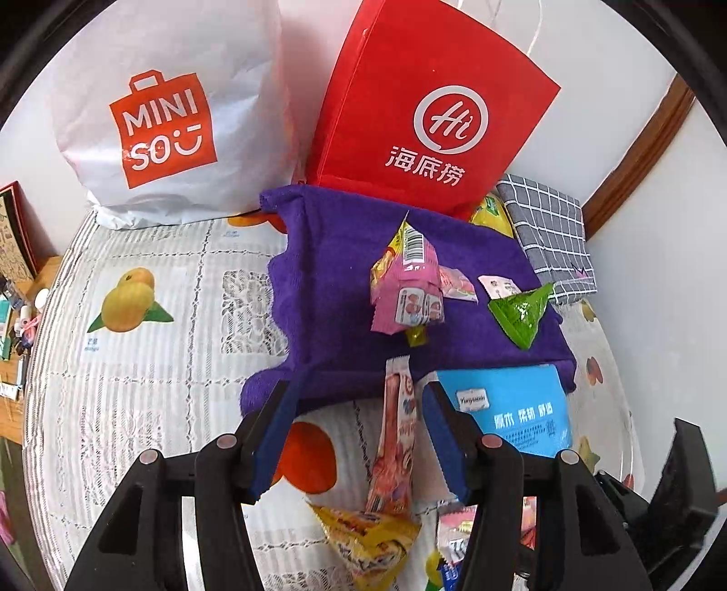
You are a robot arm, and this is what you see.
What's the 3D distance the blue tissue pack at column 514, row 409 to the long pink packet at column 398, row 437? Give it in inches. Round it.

About 4 in

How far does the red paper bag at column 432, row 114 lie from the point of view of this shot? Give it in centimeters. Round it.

About 21 cm

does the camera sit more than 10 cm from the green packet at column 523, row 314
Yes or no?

Yes

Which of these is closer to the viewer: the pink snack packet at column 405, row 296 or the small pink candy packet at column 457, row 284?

The pink snack packet

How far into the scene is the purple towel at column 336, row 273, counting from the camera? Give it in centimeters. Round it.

About 26 cm

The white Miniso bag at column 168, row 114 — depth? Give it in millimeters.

About 133 mm

